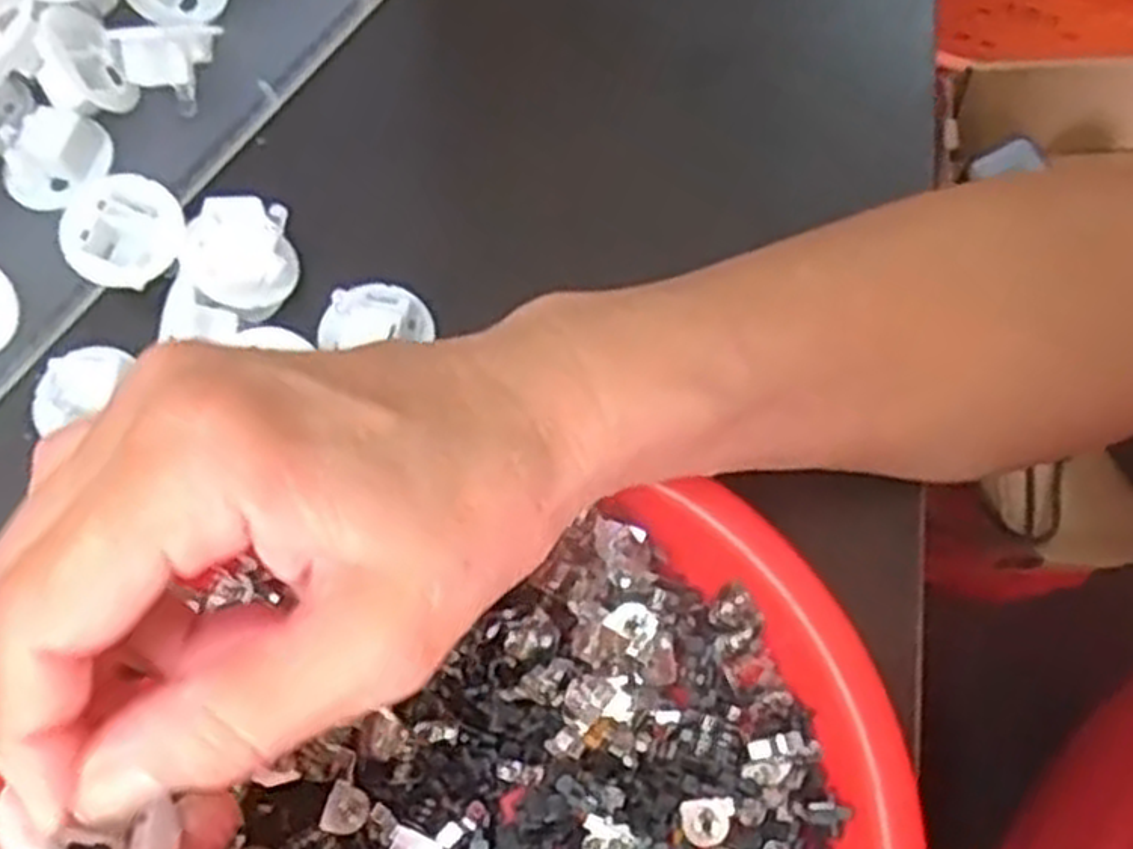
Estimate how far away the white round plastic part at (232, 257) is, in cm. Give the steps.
Edges: (241, 195), (241, 316)
Real span ≈ 3.4 cm
Span in pixels = 316 - 195 = 121 px
Focal length ≈ 1130 px
Distance = focal length · real span / span in pixels = 1130 · 3.4 / 121 = 31.8 cm
